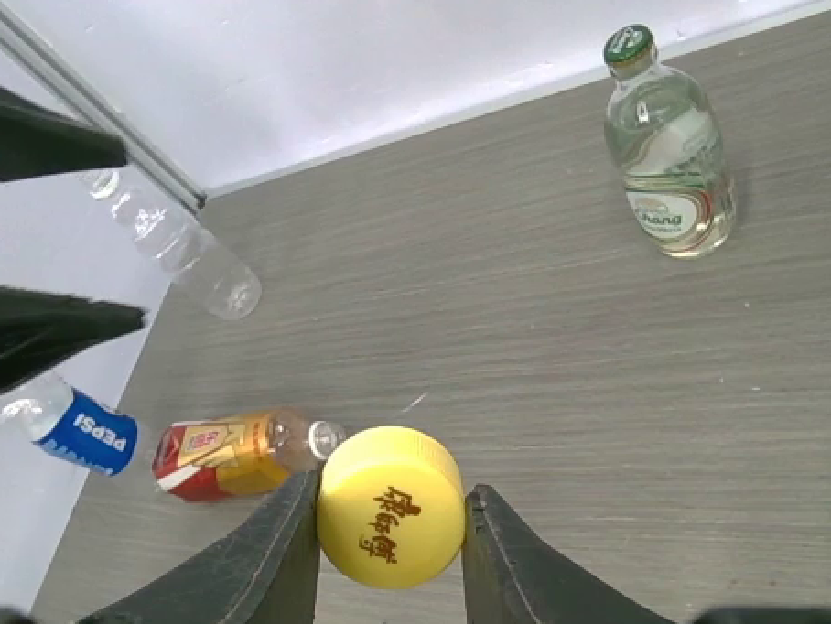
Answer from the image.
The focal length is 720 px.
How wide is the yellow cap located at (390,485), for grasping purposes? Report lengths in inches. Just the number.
1.1
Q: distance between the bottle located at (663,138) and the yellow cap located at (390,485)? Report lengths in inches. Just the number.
14.9
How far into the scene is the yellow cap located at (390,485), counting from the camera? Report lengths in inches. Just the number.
5.2
